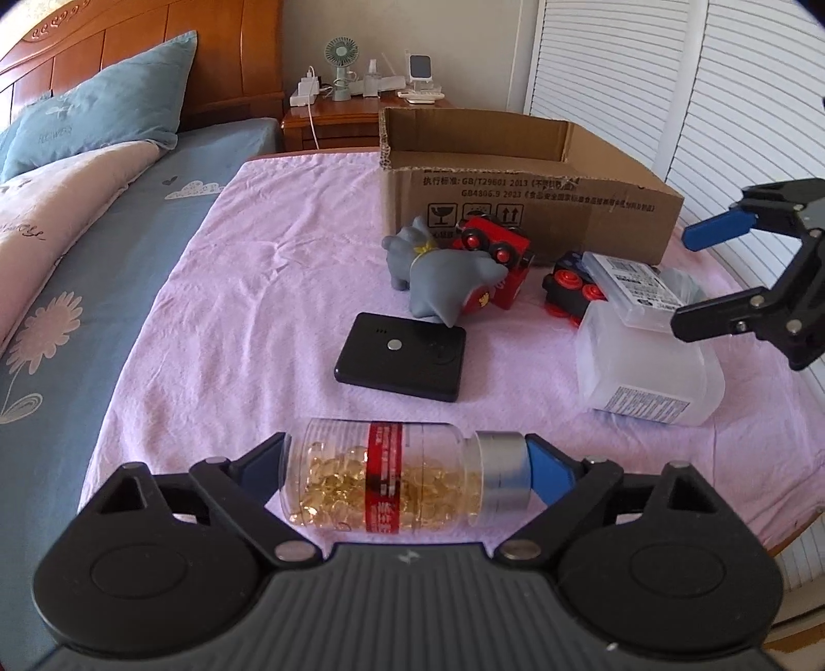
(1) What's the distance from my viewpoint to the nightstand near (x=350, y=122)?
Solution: Approximately 33.2 in
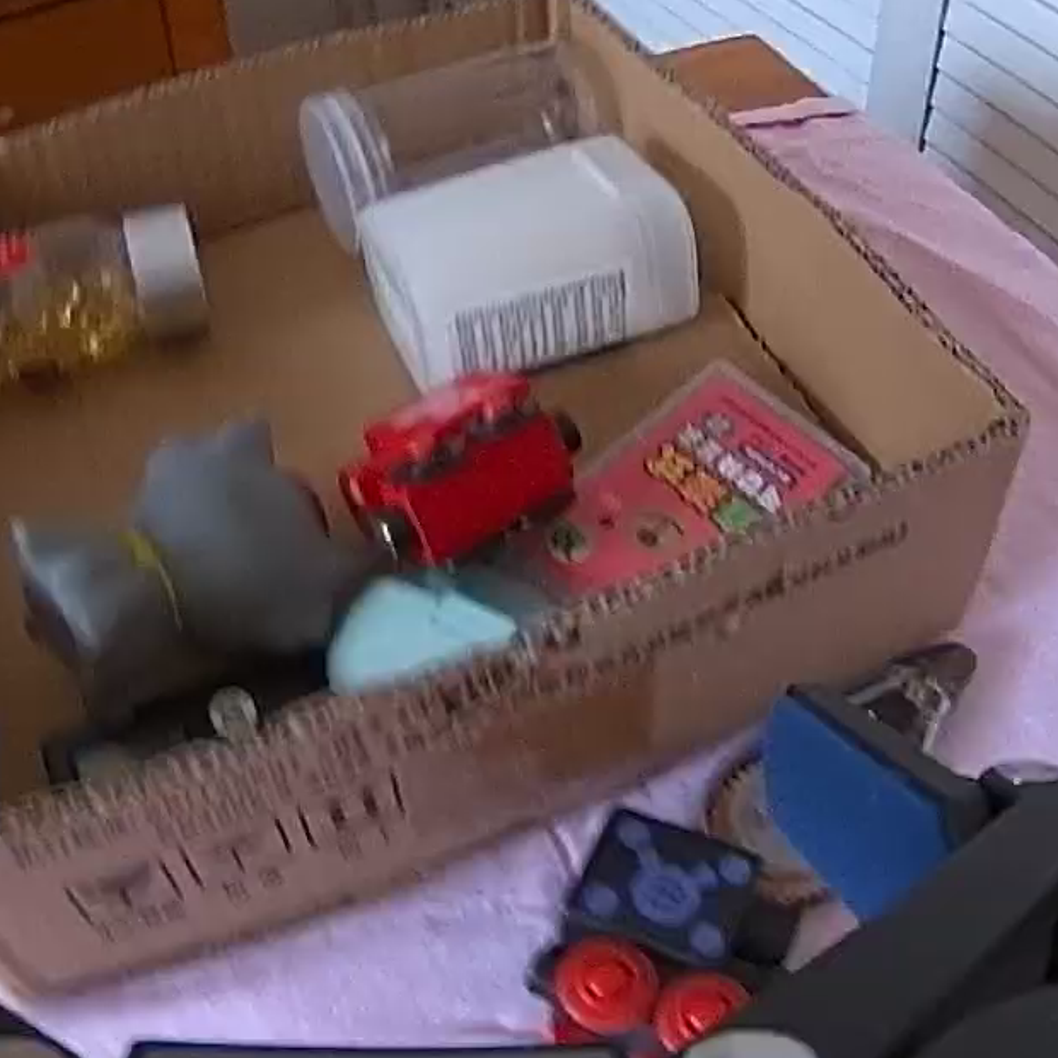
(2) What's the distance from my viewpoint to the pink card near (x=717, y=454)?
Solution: Approximately 12.7 in
